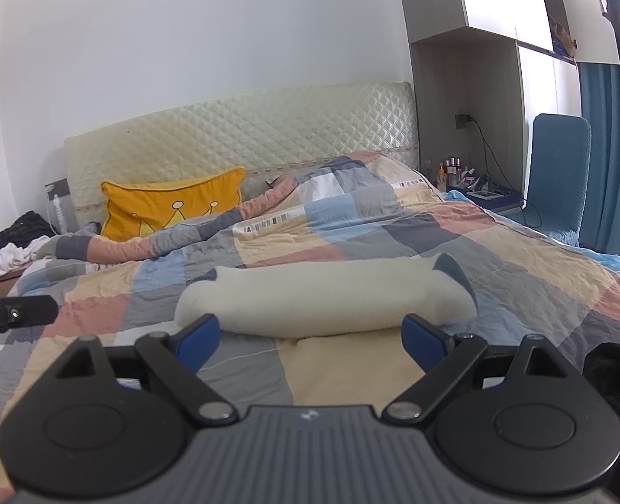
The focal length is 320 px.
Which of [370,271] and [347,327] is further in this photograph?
[370,271]

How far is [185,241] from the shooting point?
1.036m

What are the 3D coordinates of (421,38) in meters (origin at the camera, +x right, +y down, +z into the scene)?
(0.600, -1.143, 1.369)

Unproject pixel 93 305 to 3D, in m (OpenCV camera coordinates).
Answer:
(-0.590, 0.152, 0.722)

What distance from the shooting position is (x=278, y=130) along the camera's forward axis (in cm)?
144.8

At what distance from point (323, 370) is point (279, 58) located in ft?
5.095

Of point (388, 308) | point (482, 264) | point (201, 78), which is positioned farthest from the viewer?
point (201, 78)

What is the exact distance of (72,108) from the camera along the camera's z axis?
1.232m

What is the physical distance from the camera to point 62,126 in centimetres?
124.2

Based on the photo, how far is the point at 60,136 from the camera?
125.5 centimetres

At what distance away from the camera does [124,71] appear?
1.257 metres

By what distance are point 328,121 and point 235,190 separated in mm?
586

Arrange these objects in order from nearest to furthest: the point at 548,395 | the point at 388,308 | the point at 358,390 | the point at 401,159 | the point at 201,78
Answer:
1. the point at 548,395
2. the point at 358,390
3. the point at 388,308
4. the point at 201,78
5. the point at 401,159

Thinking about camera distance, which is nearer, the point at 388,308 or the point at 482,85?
the point at 388,308

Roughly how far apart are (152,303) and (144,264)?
0.944 feet

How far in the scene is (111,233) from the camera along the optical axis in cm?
117.0

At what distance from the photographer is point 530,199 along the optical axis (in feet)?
4.567

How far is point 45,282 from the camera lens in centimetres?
83.6

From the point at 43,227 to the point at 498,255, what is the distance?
1.997 m

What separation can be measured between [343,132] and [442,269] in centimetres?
119.8

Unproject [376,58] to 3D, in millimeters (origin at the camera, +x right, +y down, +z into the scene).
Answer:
(374, -1094, 1552)

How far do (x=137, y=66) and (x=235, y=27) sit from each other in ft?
1.807

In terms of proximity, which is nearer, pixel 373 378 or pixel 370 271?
pixel 373 378
